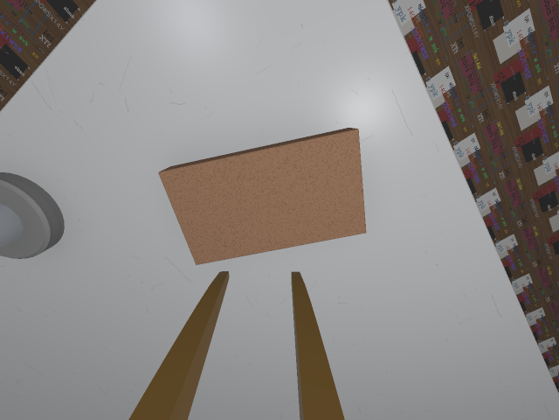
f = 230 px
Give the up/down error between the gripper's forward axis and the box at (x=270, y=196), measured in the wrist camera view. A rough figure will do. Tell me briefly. Go 1 in up.
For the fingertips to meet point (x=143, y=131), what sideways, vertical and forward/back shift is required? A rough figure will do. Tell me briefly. Looks like 5 in left, 3 in up and 4 in forward.
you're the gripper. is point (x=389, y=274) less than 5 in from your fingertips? no
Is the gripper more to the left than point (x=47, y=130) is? no
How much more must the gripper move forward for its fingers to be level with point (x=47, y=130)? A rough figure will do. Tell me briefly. Point (x=47, y=130): 4 in.
